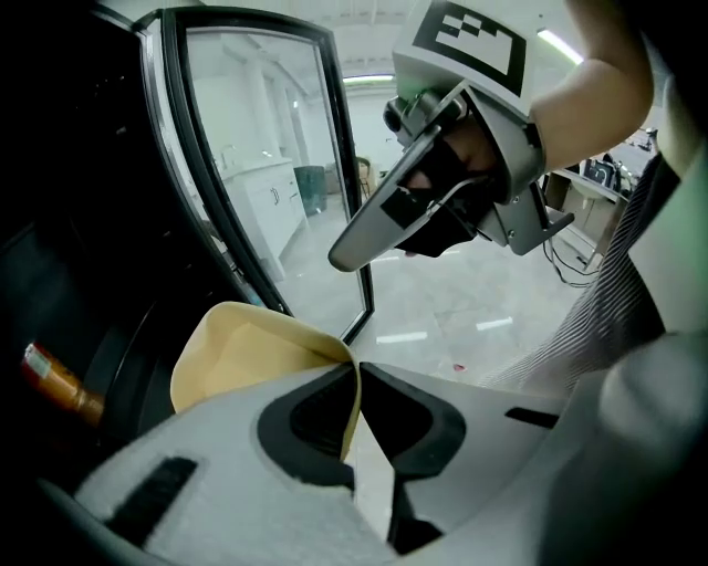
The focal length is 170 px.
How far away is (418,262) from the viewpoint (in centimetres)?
113.4

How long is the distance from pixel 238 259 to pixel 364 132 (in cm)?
547.1

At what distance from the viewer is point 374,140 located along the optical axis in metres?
3.892

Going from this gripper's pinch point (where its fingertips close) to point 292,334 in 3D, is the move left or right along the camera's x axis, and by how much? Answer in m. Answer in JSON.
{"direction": "left", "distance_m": 0.057}

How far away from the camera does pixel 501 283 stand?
0.868 m

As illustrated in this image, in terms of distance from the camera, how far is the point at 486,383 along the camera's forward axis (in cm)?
49.5

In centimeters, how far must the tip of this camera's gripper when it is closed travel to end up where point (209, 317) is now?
15.3

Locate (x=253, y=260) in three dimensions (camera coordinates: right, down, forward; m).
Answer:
(-0.193, -0.043, 0.291)

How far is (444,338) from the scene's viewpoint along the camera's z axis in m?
0.680

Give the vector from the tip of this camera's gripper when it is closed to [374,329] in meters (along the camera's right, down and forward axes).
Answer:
(0.087, 0.171, 0.662)

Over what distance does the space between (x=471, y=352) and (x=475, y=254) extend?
86.0 centimetres

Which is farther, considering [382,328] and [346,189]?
[382,328]

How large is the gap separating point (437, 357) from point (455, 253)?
34.89 inches

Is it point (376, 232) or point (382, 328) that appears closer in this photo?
point (376, 232)

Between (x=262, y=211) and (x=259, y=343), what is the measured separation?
28.0 cm

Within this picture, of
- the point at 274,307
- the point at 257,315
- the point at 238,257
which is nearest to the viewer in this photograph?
the point at 257,315

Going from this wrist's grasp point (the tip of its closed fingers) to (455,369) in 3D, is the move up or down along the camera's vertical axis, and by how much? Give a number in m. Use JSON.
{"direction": "down", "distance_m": 0.297}

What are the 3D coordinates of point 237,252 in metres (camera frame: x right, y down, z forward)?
(-0.201, -0.052, 0.250)

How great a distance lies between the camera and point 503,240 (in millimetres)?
92

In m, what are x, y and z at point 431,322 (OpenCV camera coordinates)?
(0.377, 0.193, 0.758)

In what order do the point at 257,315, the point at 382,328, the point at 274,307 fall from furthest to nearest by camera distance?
the point at 382,328, the point at 274,307, the point at 257,315

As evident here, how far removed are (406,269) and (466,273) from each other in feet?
1.331

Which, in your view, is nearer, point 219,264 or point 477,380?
point 219,264

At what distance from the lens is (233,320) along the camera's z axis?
5.41 inches

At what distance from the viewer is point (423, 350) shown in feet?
2.152

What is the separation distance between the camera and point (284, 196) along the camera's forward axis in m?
0.334
